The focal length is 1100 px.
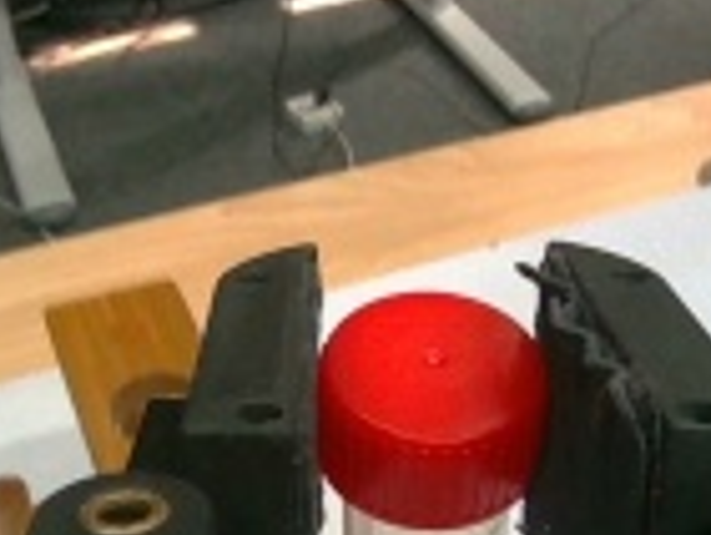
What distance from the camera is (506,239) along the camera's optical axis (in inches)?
18.89

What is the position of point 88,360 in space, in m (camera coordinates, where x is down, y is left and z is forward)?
(0.023, 0.065, 0.262)

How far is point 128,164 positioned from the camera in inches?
61.96

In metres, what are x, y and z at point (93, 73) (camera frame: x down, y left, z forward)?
(-0.312, 0.424, 1.770)

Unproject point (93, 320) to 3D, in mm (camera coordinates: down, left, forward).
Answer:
(14, 66, 274)

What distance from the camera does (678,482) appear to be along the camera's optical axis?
0.222ft

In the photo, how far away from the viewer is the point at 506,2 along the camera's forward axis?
6.545 feet

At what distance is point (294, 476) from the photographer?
73 mm

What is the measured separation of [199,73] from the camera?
177.7 centimetres

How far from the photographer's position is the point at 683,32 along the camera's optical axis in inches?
76.23

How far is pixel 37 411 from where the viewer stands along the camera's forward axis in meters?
0.363

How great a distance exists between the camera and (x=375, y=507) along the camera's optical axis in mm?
92
